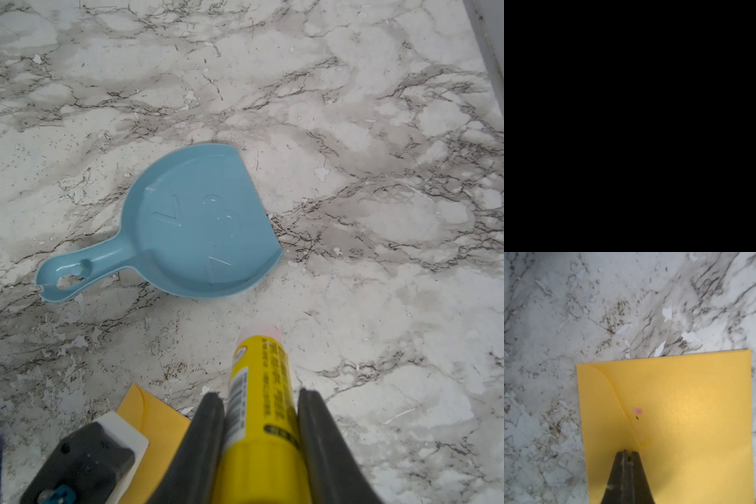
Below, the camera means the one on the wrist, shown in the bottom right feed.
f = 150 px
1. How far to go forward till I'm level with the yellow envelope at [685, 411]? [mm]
The yellow envelope at [685, 411] is 6 mm ahead.
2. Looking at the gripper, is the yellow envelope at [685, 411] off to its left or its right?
I'm going with right.
